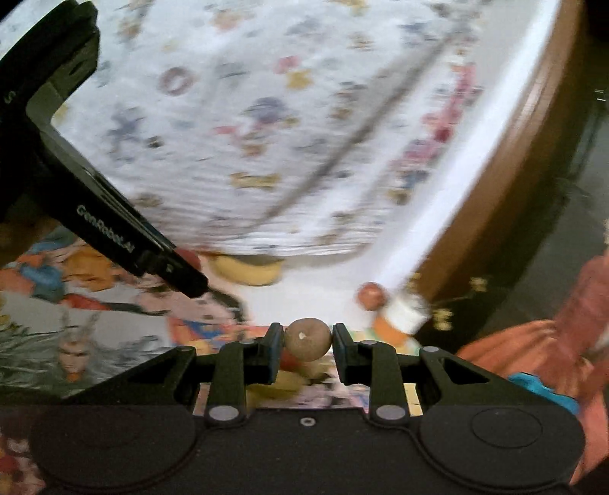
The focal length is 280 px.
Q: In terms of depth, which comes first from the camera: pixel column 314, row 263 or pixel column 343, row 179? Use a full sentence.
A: Checking pixel column 314, row 263 against pixel column 343, row 179, the one with less depth is pixel column 343, row 179.
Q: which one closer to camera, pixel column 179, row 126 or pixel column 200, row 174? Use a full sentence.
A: Measured from the camera, the closer of pixel column 179, row 126 and pixel column 200, row 174 is pixel column 179, row 126.
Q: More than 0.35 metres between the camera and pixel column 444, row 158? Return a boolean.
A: true
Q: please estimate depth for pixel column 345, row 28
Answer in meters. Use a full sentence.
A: The estimated depth of pixel column 345, row 28 from the camera is 0.279 metres.
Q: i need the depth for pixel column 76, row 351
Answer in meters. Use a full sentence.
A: From the viewpoint of this photo, pixel column 76, row 351 is 0.188 metres away.
